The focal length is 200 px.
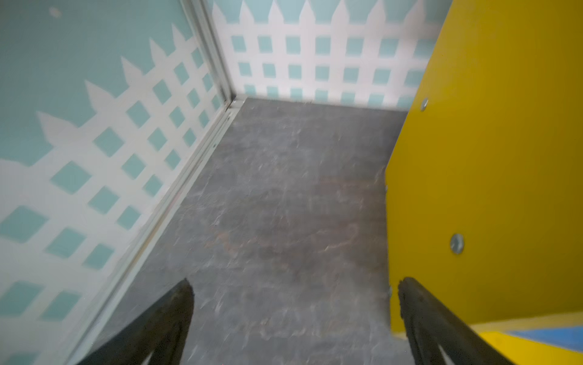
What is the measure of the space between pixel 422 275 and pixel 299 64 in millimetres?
410

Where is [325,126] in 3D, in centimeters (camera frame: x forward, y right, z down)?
(39.1, 6.0, -9.1)

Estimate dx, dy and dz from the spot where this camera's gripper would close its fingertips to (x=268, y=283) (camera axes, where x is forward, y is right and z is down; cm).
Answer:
(14.7, -3.1, 6.8)

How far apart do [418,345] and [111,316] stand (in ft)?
1.07

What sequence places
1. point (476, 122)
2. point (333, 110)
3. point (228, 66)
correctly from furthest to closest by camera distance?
point (228, 66), point (333, 110), point (476, 122)

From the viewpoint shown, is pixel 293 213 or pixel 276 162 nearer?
pixel 293 213

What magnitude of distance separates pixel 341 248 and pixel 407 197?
0.323ft

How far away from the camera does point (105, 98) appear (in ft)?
0.92

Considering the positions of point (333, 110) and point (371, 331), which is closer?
point (371, 331)

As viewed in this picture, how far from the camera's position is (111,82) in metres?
0.28

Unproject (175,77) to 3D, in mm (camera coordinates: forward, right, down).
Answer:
(382, -223, -175)

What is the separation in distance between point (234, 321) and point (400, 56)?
468mm

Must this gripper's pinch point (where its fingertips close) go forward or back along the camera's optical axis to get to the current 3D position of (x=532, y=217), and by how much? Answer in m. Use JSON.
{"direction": "back", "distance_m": 0.021}

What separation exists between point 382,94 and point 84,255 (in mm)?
566

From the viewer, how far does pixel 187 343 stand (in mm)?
216

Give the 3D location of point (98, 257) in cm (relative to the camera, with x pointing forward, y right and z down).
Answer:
(28.4, -27.3, 10.5)

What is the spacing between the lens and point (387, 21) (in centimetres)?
34.3

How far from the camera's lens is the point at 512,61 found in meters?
0.10

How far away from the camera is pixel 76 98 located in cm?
25.3

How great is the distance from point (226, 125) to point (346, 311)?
36.7 cm

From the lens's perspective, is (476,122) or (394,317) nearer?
(476,122)

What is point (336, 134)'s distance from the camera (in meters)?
0.38

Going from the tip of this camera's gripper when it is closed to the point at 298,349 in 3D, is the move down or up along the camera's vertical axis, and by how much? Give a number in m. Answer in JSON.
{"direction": "down", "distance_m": 0.112}

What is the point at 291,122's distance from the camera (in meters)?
0.41

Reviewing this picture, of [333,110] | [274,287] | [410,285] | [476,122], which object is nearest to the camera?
[410,285]

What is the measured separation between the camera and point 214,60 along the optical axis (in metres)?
0.45

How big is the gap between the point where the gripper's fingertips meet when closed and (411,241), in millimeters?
135
